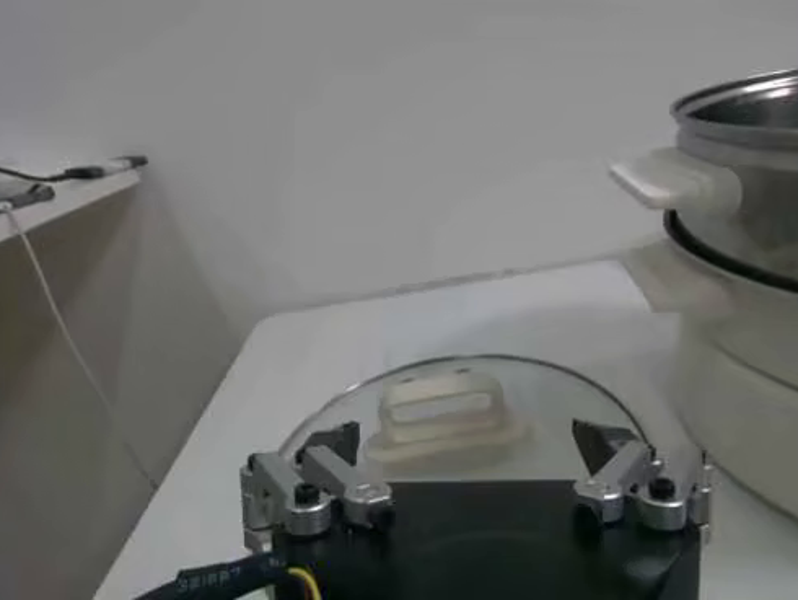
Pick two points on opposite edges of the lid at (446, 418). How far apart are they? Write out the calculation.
Actual size ≈ 27.1 cm
Edges: (308, 418), (632, 418)
Size in pixels = 632 - 308 = 324 px
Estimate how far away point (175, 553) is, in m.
0.355
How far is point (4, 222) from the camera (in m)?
0.434
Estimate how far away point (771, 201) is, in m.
0.244
